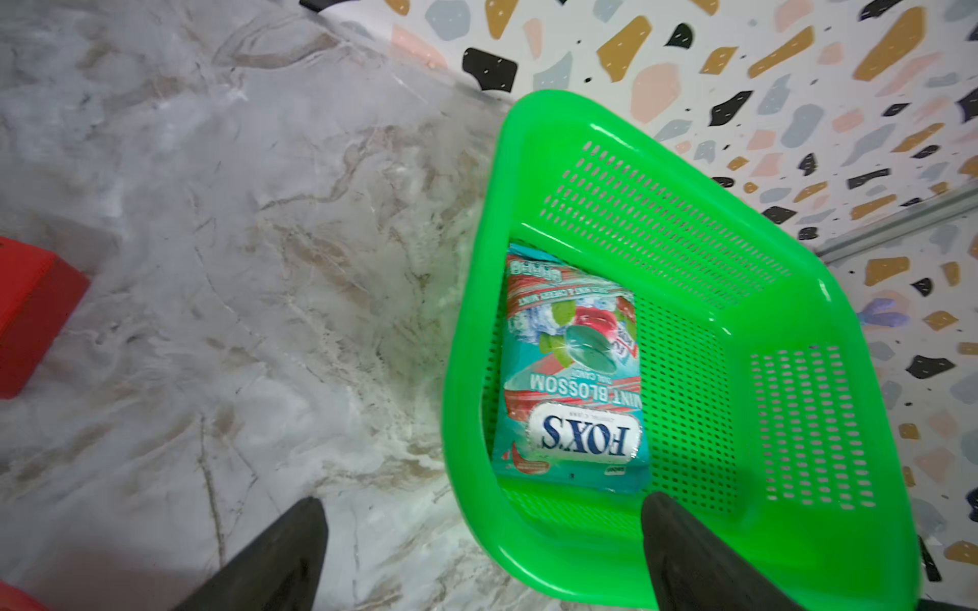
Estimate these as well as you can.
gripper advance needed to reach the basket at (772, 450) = 16.7 centimetres.
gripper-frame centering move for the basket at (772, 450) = 26.6 centimetres to the right / 15.6 centimetres down.
